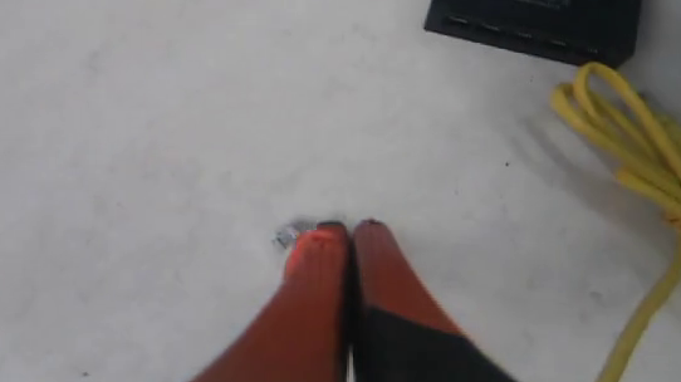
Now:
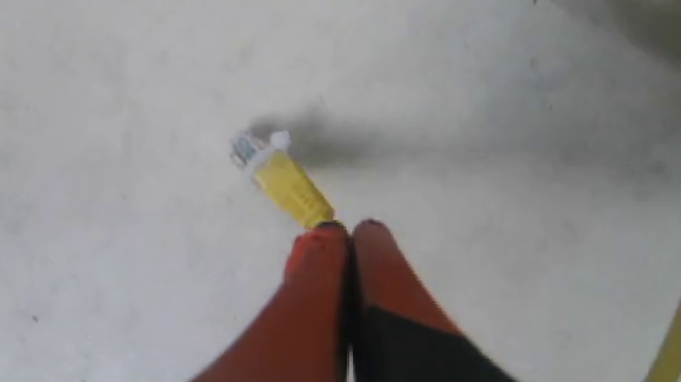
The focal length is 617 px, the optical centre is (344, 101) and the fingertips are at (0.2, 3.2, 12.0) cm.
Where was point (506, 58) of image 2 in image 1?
[485, 203]
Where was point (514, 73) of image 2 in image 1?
[490, 215]
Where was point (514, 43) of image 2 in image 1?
[491, 193]
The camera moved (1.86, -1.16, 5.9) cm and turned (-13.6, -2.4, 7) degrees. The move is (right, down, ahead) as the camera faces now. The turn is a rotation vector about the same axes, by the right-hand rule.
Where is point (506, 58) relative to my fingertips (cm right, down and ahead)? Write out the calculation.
In image 1: (485, 203)
Lens distortion: small, but the point shifts too little to triangulate reliably
Depth ~ 18.1 cm
Right of the camera = (x - centre x) * depth / focal length = (506 - 344) * 18.1 / 617 = 4.8 cm
Down from the camera = (y - centre y) * depth / focal length = (58 - 101) * 18.1 / 617 = -1.3 cm
Offset = (right, down, depth) - fingertips = (4.8, -1.3, 18.1) - (0.2, 3.2, 12.0) = (4.6, -4.5, 6.1) cm
Between the fingers? no
